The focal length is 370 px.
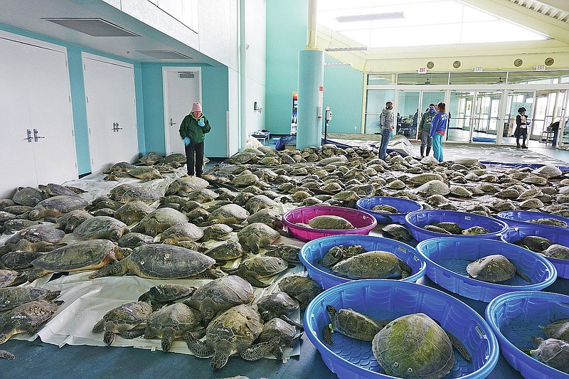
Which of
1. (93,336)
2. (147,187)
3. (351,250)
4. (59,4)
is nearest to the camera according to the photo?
(93,336)

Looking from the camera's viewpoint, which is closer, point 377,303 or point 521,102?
point 377,303

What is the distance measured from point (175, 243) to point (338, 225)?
172cm

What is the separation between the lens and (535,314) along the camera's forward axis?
246 centimetres

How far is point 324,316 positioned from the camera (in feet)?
7.80

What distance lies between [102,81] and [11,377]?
23.3ft

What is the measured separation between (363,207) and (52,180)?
5290mm

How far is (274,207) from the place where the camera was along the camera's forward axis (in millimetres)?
5219

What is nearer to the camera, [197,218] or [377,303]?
[377,303]

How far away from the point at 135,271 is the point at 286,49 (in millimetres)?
15698

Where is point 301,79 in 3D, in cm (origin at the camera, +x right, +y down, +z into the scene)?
(50, -330, 1095)

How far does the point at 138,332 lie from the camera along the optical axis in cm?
234

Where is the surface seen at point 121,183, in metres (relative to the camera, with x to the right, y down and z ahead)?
(-3.05, -0.12, 6.84)

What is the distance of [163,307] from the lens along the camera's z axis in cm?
251

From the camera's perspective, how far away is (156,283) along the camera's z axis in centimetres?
298

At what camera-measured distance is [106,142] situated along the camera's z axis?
802cm

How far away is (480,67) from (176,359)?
53.7ft

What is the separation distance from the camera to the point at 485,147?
14.3m

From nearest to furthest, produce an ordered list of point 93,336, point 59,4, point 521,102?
point 93,336
point 59,4
point 521,102

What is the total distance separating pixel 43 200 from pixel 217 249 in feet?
10.3

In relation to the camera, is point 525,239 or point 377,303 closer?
point 377,303

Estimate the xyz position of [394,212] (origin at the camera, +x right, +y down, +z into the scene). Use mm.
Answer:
(1421, 304, 4723)

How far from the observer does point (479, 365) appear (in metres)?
1.97
